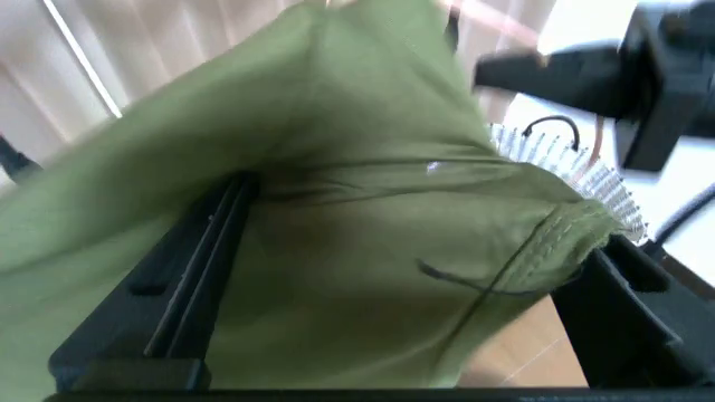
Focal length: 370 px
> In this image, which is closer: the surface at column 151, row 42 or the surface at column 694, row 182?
The surface at column 151, row 42.
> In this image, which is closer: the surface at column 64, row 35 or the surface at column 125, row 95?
The surface at column 64, row 35.
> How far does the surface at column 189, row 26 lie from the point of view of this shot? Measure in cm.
Roughly 69.6 centimeters.
